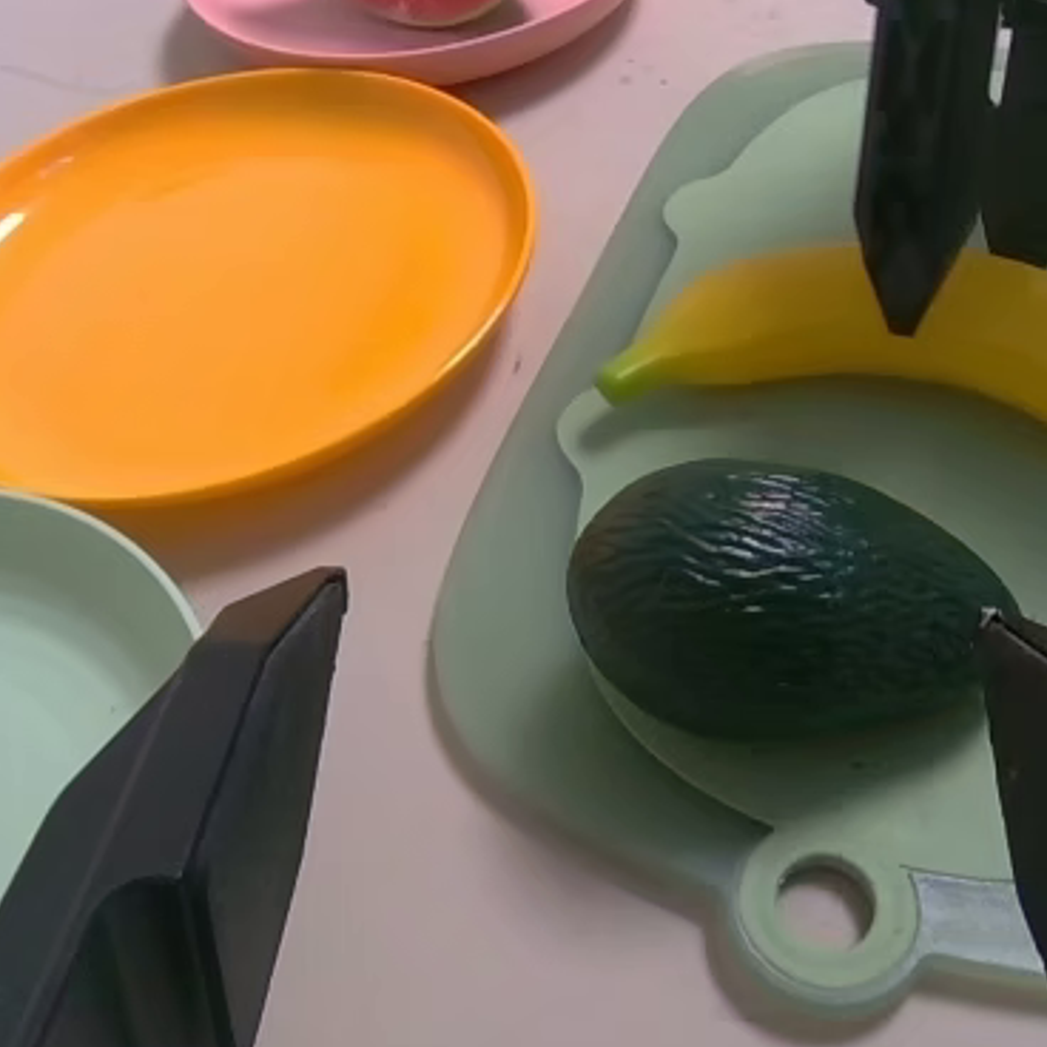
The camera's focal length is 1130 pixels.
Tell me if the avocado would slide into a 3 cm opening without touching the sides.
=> no
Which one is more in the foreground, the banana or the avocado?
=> the avocado
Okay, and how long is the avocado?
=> 8.7 cm
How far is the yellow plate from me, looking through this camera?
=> 36.3 cm
